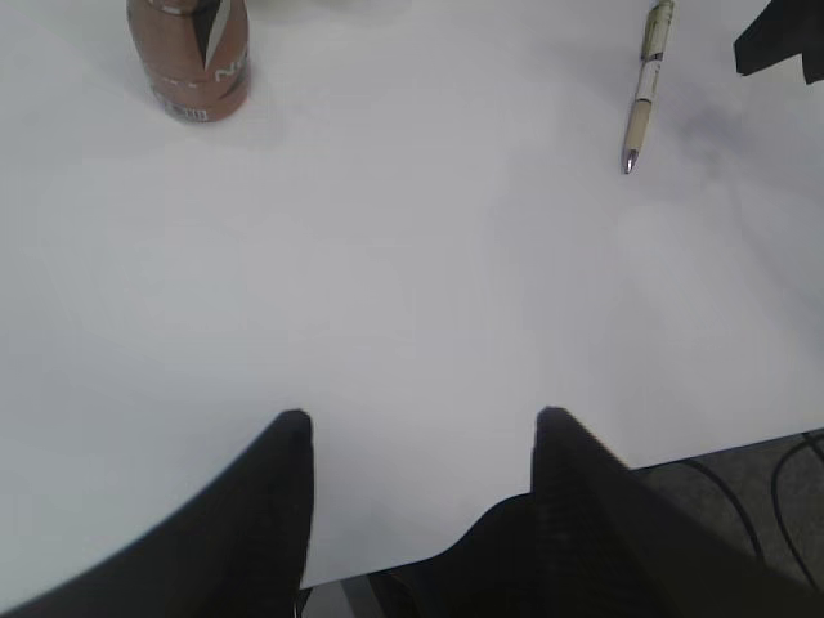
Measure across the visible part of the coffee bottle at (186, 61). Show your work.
Real size ≈ 5.1 cm
Endpoints: (142, 61), (247, 61)
Size in pixels = 247 - 142 = 105 px
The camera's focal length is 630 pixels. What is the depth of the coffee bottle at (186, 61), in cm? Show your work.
Distance from the camera = focal length × real size / size in pixels = 630 × 5.1 / 105 = 30.6 cm
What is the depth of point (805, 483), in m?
1.278
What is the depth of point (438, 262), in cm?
40.2
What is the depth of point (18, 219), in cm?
34.6
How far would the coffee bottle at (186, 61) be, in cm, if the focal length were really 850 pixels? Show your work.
Distance from the camera = focal length × real size / size in pixels = 850 × 5.1 / 105 = 41.3 cm
